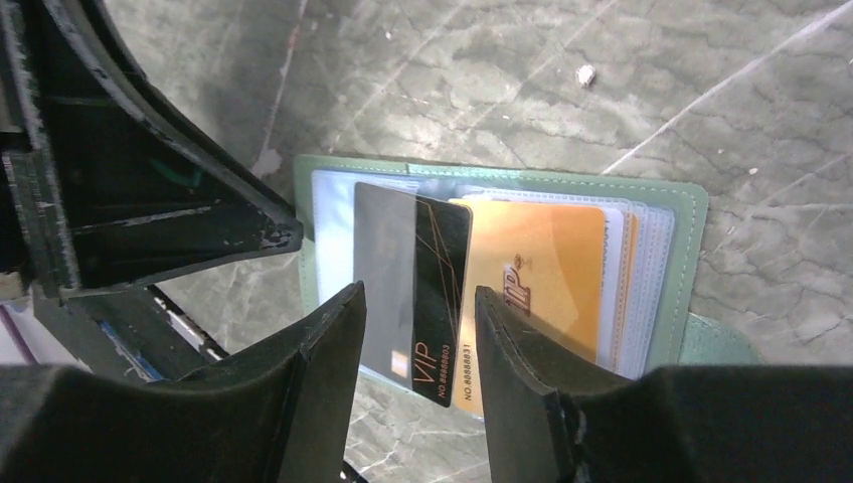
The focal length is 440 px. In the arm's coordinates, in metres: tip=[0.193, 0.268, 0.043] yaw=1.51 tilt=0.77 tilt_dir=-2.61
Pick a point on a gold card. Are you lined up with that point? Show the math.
Gold card: at (543, 272)
Spot straight below the gripper: (442, 278)
Gap right in the image ≈ 0.037 m
Gap up in the image ≈ 0.007 m
Image right, in the arm's axes = (cos(yaw), sin(yaw)) = (cos(1.51), sin(1.51)) = (0.061, 0.998)
Image up, in the arm's axes = (-sin(yaw), cos(yaw)) = (-0.998, 0.061)
Move = gap right × image right + gap up × image up = 0.037 × (0.061, 0.998) + 0.007 × (-0.998, 0.061) = (-0.005, 0.037) m
Goal = tip + move = (0.193, 0.268) + (-0.005, 0.037) = (0.188, 0.305) m
Length of the move = √((-0.005)² + 0.037²) = 0.037 m
Lined up (within 0.02 m)? 0.037 ≥ 0.02, so no
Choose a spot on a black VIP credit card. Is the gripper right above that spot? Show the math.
Black VIP credit card: at (428, 272)
Spot straight below the gripper: (442, 278)
Gap right in the image ≈ -0.007 m
Gap up in the image ≈ 0.002 m
Image right, in the arm's axes = (cos(yaw), sin(yaw)) = (cos(1.51), sin(1.51)) = (0.061, 0.998)
Image up, in the arm's axes = (-sin(yaw), cos(yaw)) = (-0.998, 0.061)
Move = gap right × image right + gap up × image up = -0.007 × (0.061, 0.998) + 0.002 × (-0.998, 0.061) = (-0.002, -0.007) m
Goal = tip + move = (0.193, 0.268) + (-0.002, -0.007) = (0.191, 0.261) m
Length of the move = √((-0.002)² + (-0.007)²) = 0.007 m
Lined up (within 0.02 m)? 0.007 < 0.02, so yes
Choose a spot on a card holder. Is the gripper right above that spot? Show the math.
Card holder: at (686, 252)
Spot straight below the gripper: (442, 278)
Gap right in the image ≈ 0.079 m
Gap up in the image ≈ 0.017 m
Image right, in the arm's axes = (cos(yaw), sin(yaw)) = (cos(1.51), sin(1.51)) = (0.061, 0.998)
Image up, in the arm's axes = (-sin(yaw), cos(yaw)) = (-0.998, 0.061)
Move = gap right × image right + gap up × image up = 0.079 × (0.061, 0.998) + 0.017 × (-0.998, 0.061) = (-0.012, 0.080) m
Goal = tip + move = (0.193, 0.268) + (-0.012, 0.080) = (0.181, 0.348) m
Length of the move = √((-0.012)² + 0.080²) = 0.081 m
Lined up (within 0.02 m)? 0.081 ≥ 0.02, so no
